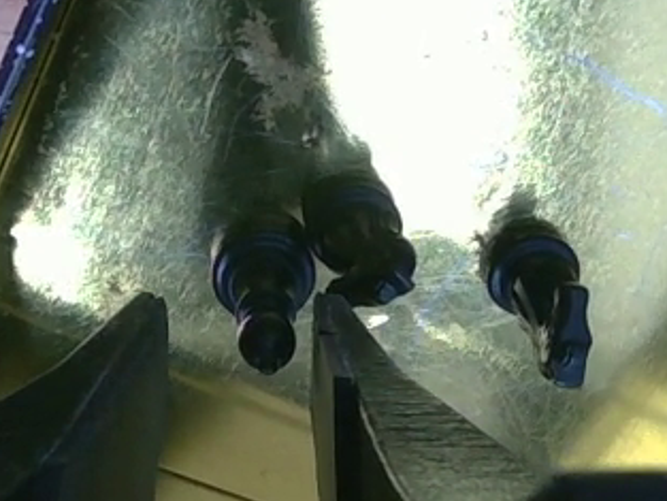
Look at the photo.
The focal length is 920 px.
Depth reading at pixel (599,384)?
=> 20.0 cm
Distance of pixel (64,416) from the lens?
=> 9.2 cm
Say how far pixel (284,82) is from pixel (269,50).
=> 0.6 cm
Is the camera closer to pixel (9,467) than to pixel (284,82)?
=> yes
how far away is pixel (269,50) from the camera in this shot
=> 15.9 cm
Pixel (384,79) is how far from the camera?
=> 16.4 cm
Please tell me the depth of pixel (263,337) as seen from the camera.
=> 15.2 cm
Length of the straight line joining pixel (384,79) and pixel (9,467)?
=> 10.5 cm
